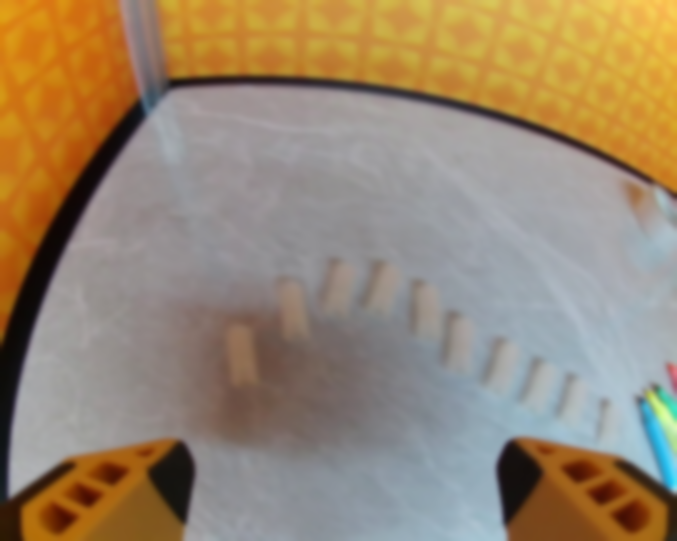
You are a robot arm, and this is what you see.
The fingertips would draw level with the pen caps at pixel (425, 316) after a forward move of 137 mm.
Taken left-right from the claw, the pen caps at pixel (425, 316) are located 71 mm right.
